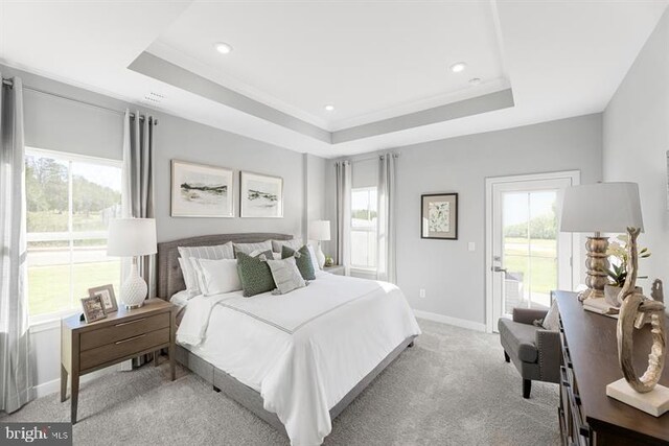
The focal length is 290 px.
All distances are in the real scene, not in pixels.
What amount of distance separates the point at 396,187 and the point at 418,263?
3.94 feet

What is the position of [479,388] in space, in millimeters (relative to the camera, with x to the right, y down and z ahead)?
(1257, 1434, 2555)

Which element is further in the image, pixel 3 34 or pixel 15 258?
pixel 15 258

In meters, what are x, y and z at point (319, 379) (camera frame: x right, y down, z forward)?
(-0.10, 1.02, 1.91)

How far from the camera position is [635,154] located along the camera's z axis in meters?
2.08

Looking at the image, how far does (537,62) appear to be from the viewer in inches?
85.0

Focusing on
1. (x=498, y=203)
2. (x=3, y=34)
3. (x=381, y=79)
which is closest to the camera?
(x=3, y=34)

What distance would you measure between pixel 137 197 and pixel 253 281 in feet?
4.59

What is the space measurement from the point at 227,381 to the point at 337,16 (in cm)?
283

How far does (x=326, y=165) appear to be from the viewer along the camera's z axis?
17.4 ft

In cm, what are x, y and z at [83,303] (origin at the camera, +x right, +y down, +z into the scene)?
(-192, 62, 225)

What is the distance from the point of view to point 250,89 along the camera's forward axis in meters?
3.20

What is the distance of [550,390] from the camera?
2.52 m

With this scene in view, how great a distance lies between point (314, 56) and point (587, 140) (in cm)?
302

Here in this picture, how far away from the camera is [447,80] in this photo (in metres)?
2.97

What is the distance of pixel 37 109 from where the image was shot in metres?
2.38

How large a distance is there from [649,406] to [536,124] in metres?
3.54

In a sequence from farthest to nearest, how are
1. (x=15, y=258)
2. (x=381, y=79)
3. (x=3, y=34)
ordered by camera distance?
(x=381, y=79) → (x=15, y=258) → (x=3, y=34)

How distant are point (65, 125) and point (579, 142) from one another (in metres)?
5.04

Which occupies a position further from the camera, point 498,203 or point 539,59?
point 498,203

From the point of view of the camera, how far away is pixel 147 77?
8.00 ft

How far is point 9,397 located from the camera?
2180mm

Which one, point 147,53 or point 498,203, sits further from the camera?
point 498,203
